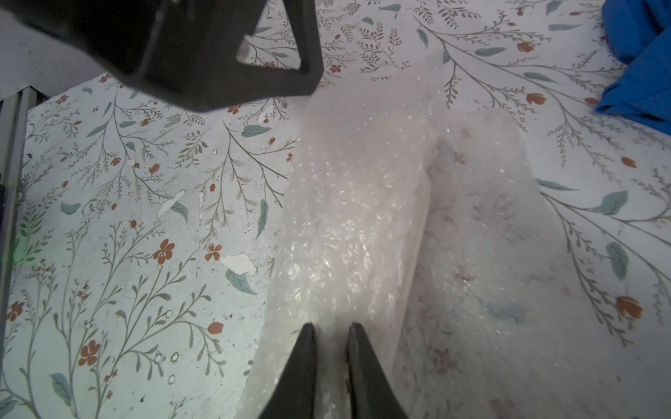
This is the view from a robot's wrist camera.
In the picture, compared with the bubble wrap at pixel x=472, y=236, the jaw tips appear lower.
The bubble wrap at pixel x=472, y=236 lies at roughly 0.167 meters from the camera.
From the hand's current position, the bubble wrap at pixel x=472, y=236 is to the right.
